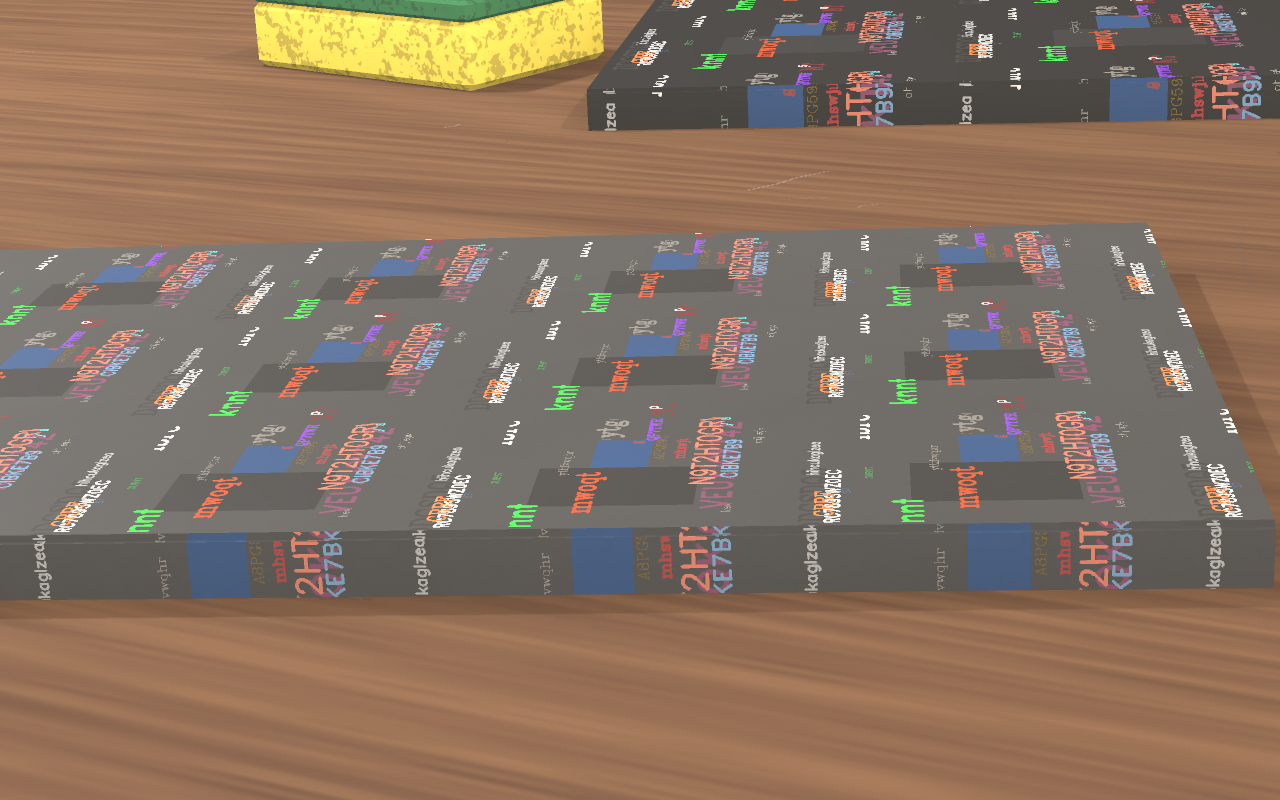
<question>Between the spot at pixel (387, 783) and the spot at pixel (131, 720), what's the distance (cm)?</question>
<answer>About 4.0 centimetres</answer>
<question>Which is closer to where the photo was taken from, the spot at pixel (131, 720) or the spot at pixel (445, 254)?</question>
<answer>The spot at pixel (131, 720)</answer>
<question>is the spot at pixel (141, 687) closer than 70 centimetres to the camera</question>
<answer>Yes</answer>
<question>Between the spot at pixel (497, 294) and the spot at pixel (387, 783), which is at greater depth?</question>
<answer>The spot at pixel (497, 294)</answer>
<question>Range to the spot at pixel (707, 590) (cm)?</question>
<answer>About 34.4 centimetres</answer>
